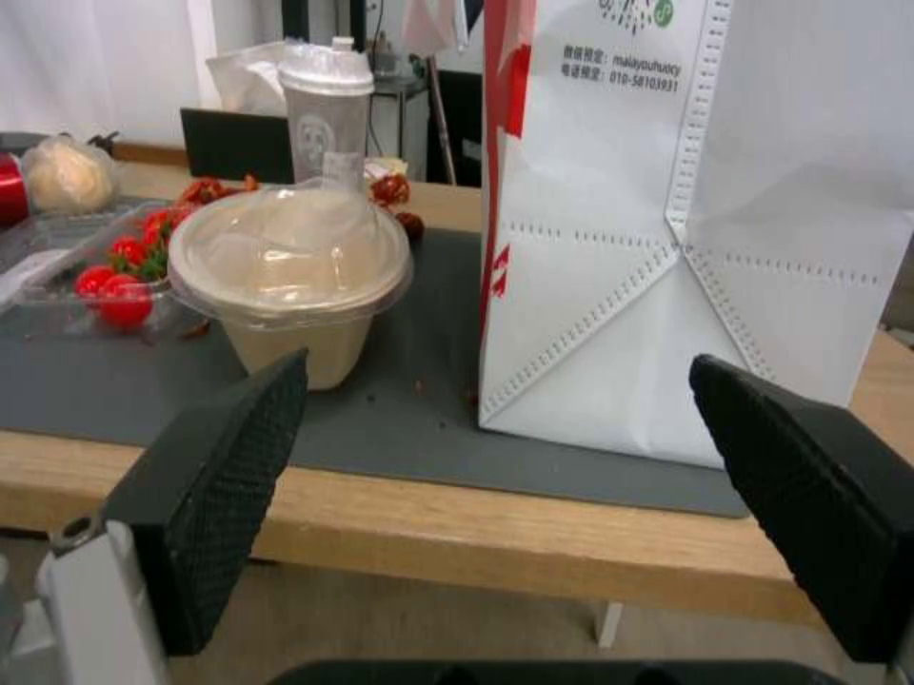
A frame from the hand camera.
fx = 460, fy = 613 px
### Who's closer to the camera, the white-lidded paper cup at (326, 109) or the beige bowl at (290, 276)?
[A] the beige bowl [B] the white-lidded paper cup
A

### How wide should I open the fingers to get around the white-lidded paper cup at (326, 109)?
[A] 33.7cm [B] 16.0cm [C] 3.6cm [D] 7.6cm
D

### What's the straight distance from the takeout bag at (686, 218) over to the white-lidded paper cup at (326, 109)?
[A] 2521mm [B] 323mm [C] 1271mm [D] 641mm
B

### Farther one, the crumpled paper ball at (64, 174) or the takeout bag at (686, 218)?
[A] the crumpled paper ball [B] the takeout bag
A

